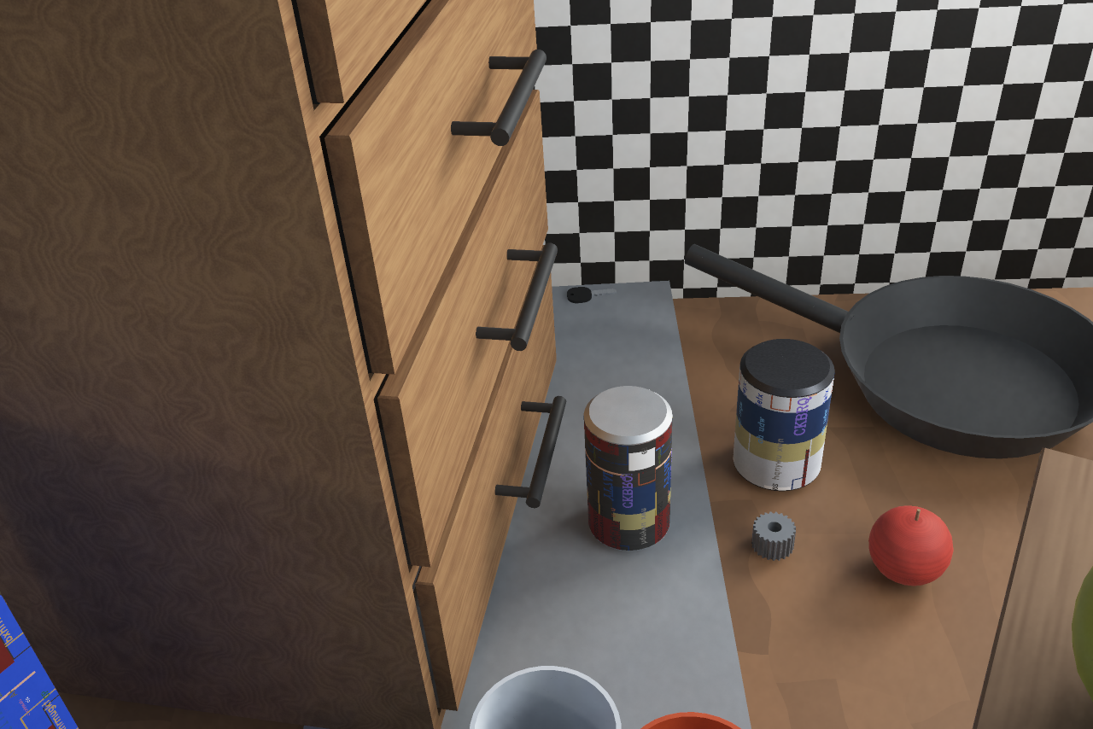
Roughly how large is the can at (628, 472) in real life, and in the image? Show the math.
Actual size ≈ 13.2 cm
Edges: (628, 386), (628, 551)
Apparent size = 551 - 386 = 165 px
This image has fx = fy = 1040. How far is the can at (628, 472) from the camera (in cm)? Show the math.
Distance from the camera = focal length × actual size / apparent size = 1040 × 13.2 / 165 = 83.2 cm
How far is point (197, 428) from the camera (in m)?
0.549
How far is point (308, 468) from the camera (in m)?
0.552
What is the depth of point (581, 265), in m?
1.315
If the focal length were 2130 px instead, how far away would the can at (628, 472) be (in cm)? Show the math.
Distance from the camera = focal length × actual size / apparent size = 2130 × 13.2 / 165 = 170.4 cm
